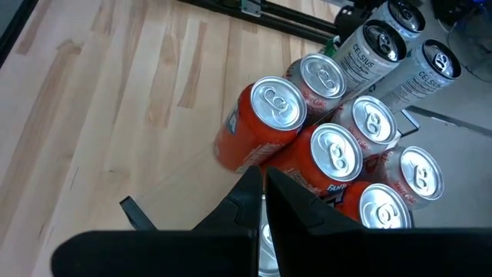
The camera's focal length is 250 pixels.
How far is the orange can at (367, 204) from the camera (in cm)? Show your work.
Actual size: about 6.7 cm
Edge pixels: (333, 201), (407, 209)
Size in the image = sqrt((407 - 333)^2 + (209 - 201)^2) = 74 px
Depth = focal length * actual size / size in the image = 250 * 6.7 / 74 = 22.6 cm
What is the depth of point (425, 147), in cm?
187.1
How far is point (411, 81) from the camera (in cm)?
28.3
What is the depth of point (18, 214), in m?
0.34
